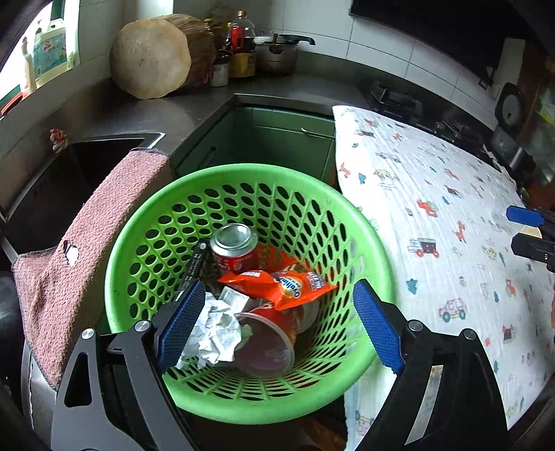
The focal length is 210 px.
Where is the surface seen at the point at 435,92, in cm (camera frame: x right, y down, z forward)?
(85.2, -72.3, 76.8)

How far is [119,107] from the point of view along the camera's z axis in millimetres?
490

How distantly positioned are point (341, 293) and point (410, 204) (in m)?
0.163

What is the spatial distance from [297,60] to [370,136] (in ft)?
2.465

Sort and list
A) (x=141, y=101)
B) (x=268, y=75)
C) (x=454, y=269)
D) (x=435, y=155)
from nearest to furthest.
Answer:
(x=454, y=269) → (x=435, y=155) → (x=141, y=101) → (x=268, y=75)

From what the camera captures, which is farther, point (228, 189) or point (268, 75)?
point (268, 75)

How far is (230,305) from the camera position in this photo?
254 millimetres

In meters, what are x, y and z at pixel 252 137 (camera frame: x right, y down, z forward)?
(-0.089, -0.280, 0.652)

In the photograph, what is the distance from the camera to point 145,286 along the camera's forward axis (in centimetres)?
19.2

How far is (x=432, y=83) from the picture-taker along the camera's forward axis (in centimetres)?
73.8

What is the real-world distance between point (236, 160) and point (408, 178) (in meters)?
0.554

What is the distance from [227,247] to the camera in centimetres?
26.2

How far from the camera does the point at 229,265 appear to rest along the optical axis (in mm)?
265

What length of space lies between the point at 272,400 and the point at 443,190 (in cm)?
40.9

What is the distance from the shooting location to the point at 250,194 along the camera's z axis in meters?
0.276

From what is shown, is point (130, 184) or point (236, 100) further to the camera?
point (236, 100)

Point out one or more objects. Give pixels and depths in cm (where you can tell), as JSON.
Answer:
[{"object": "red can", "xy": [236, 250], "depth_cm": 26.0}, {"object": "red-rimmed cup", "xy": [270, 343], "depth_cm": 20.0}, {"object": "dark flat pack", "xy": [194, 266], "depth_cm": 25.4}, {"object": "green basket", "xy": [360, 222], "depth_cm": 21.6}, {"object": "orange snack wrapper", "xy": [281, 284], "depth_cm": 24.8}, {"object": "pink towel", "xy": [86, 250]}]

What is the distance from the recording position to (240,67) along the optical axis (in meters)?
0.600
